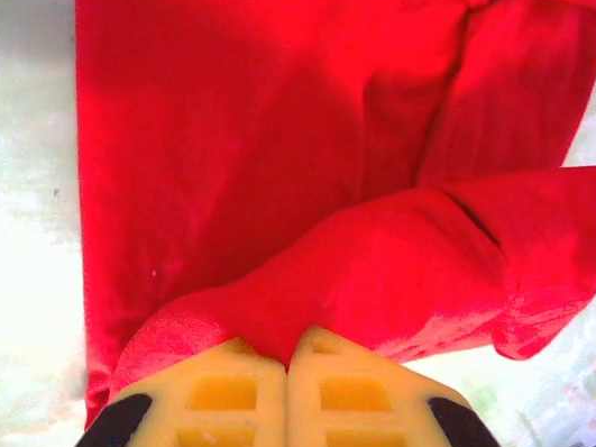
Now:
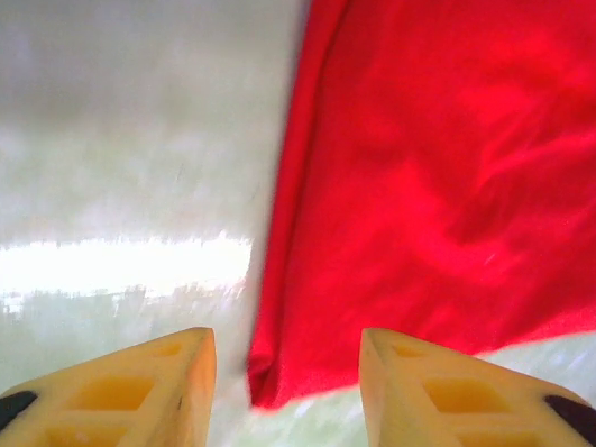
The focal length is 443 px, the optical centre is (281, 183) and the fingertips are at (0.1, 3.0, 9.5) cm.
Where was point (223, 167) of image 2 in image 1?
[7, 162]
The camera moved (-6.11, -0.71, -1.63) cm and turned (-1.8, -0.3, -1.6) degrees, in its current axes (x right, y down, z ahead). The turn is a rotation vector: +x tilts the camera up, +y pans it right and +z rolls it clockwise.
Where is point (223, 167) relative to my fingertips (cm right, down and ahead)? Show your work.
Match in image 1: (7, 162)
Lens distortion: small
With the camera's turn undone = (7, 162) rotated by (1.8, 0.3, 1.6) degrees = (10, 141)
Disparity in x = 10 - 223 = -213 px
Pixels from centre = 10 - 281 = -271 px
Depth = (focal length × move right - pixels from centre × move ahead) / disparity = (443 × (-6.11) - (-271) × (-1.63)) / (-213) = (-2706.73 - 441.73) / (-213) = -3148.46 / (-213) = 14.8 cm
Right of the camera = (x - centre x) × depth / focal length = (223 - 281) × 14.8 / 443 = -1.9 cm
Down from the camera = (y - centre y) × depth / focal length = (167 - 183) × 14.8 / 443 = -0.5 cm
Offset = (right, down, depth) - fingertips = (-1.9, -0.5, 14.8) - (0.1, 3.0, 9.5) = (-2.0, -3.5, 5.3) cm
Would closing now pinch that exact spot? no
